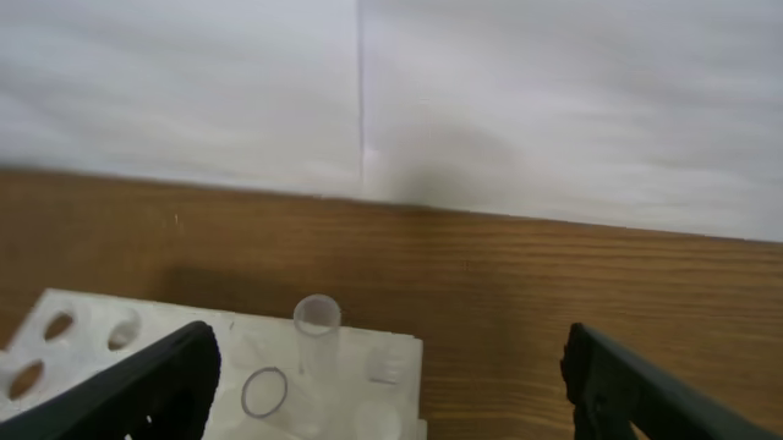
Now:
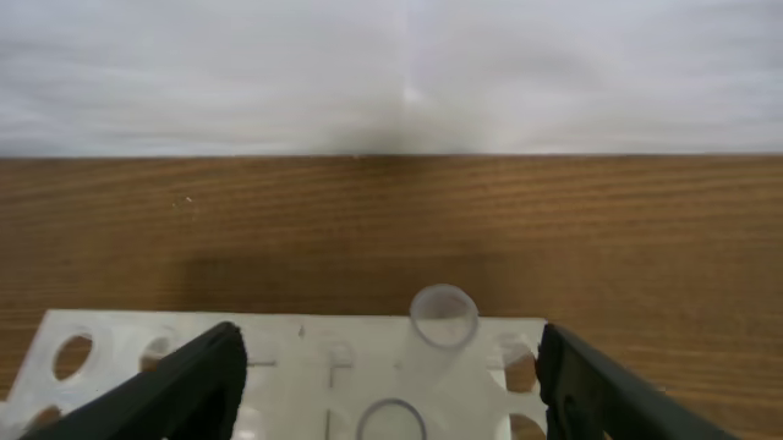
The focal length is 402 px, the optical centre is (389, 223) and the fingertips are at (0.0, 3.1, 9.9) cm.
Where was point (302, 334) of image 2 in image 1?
[231, 327]
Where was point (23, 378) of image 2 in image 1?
[21, 338]
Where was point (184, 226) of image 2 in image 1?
[169, 240]
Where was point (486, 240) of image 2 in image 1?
[422, 280]
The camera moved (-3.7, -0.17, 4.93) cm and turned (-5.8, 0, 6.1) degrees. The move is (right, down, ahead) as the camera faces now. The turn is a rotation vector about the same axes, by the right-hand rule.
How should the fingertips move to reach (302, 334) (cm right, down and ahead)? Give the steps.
In image 1: (231, 327)
Lens distortion: small
Without the rotation = (231, 327) rotated by (5.8, 0, -6.1) degrees = (244, 300)
Parallax in x = 244 − 302 = -58 px
Pixels from centre = 244 − 389 = -145 px
Depth = (focal length × move right − pixels from centre × move ahead) ÷ parallax = (402 × (-3.7) − (-145) × 4.93) ÷ (-58) = (-1487.4 − (-714.85)) ÷ (-58) = -772.55 ÷ (-58) = 13.3 cm
Right of the camera = (x − centre x) × depth ÷ focal length = (302 − 389) × 13.3 ÷ 402 = -2.9 cm
Down from the camera = (y − centre y) × depth ÷ focal length = (334 − 223) × 13.3 ÷ 402 = 3.7 cm
From the fingertips = (right, down, depth) − fingertips = (-2.9, 3.7, 13.3) − (0.0, 3.1, 9.9) = (-2.9, 0.6, 3.4) cm
Between the fingers? no
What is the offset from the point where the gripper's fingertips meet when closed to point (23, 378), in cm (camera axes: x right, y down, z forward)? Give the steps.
In image 1: (21, 338)
Lens distortion: small
Without the rotation = (21, 338) rotated by (5.8, 0, -6.1) degrees = (43, 332)
Parallax in y = 332 − 378 = -46 px
Pixels from centre = 332 − 223 = 109 px
Depth = (focal length × move down − pixels from centre × move ahead) ÷ parallax = (402 × (-0.17) − 109 × 4.93) ÷ (-46) = (-68.34 − 537.37) ÷ (-46) = -605.71 ÷ (-46) = 13.2 cm
Right of the camera = (x − centre x) × depth ÷ focal length = (23 − 389) × 13.2 ÷ 402 = -12.0 cm
Down from the camera = (y − centre y) × depth ÷ focal length = (378 − 223) × 13.2 ÷ 402 = 5.1 cm
From the fingertips = (right, down, depth) − fingertips = (-12.0, 5.1, 13.2) − (0.0, 3.1, 9.9) = (-12.0, 2.0, 3.3) cm
Between the fingers? no
